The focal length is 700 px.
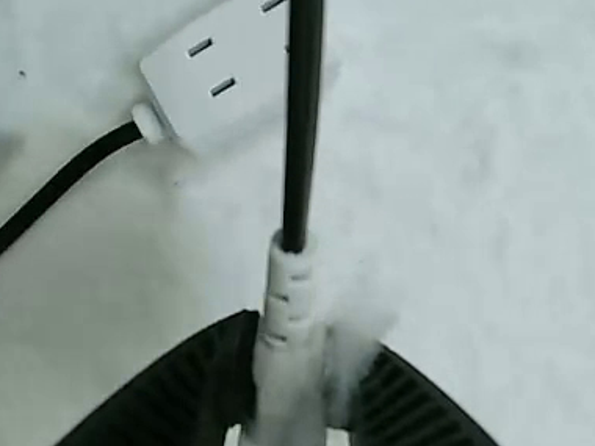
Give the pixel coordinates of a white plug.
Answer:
[282, 384]

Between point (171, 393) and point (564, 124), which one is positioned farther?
point (564, 124)

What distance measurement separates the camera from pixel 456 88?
19.4 cm

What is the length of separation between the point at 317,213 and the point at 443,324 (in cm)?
4.6

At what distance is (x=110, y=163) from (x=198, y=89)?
0.039 meters

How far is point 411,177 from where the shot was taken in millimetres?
193

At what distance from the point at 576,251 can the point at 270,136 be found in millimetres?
89

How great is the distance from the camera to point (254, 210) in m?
0.197

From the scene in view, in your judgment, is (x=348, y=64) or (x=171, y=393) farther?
(x=348, y=64)

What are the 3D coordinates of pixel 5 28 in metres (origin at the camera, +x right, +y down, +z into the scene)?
(-0.084, -0.056, 0.209)

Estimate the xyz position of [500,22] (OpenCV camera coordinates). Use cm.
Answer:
(5.6, -5.5, 19.4)

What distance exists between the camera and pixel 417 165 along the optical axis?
193 millimetres

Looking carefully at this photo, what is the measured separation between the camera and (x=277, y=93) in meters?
0.179

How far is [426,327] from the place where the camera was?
189 millimetres

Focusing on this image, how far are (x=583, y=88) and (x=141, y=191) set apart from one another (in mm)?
125

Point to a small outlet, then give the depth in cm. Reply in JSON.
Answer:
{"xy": [235, 69], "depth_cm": 18.0}

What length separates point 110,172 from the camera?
0.663ft

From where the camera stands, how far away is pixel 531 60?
0.631 feet

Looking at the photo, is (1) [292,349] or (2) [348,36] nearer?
(1) [292,349]
